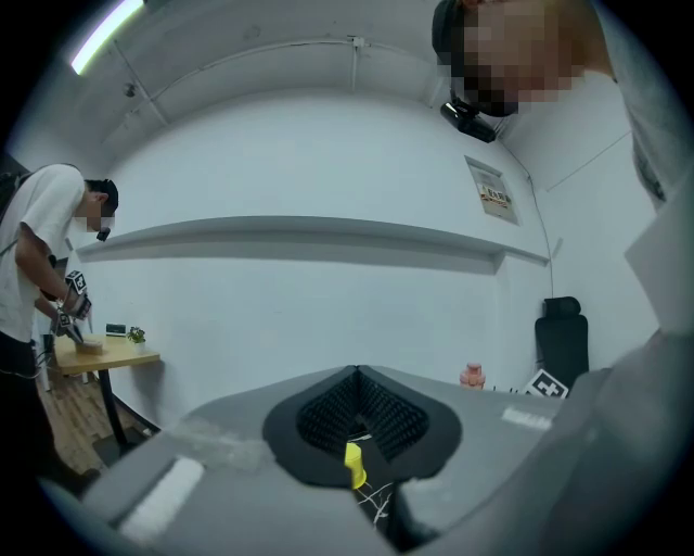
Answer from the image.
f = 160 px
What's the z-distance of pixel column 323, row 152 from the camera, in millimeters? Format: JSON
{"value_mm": 764}
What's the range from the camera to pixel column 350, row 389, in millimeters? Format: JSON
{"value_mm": 96}
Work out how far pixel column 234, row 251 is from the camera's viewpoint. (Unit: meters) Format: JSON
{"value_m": 0.781}
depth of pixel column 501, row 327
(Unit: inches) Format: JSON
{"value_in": 32.4}
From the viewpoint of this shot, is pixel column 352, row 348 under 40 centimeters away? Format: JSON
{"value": false}
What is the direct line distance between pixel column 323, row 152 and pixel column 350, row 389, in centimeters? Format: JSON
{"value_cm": 104.9}
